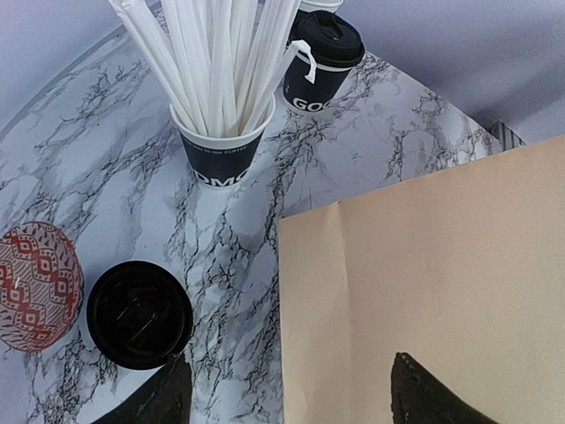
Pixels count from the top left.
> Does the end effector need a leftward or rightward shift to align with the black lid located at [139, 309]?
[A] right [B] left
[B] left
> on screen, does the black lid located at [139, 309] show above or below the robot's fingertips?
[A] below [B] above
[B] above
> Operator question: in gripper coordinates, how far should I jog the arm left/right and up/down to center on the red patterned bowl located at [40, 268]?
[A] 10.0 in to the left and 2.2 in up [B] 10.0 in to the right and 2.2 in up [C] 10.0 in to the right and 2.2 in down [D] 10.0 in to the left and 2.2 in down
[D] 10.0 in to the left and 2.2 in down
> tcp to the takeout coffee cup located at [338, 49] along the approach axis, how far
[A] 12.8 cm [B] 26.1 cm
[B] 26.1 cm
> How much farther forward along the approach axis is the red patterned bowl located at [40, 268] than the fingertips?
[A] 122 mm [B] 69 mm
[A] 122 mm
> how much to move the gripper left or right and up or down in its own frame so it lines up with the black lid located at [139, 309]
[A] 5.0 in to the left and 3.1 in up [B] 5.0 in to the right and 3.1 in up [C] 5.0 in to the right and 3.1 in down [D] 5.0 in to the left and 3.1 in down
[D] 5.0 in to the left and 3.1 in down
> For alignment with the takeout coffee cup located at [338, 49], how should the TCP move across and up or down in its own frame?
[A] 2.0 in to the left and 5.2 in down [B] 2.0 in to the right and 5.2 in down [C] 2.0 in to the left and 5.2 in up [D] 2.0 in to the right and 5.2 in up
[D] 2.0 in to the right and 5.2 in up
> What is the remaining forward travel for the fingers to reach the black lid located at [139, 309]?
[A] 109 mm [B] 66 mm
[A] 109 mm
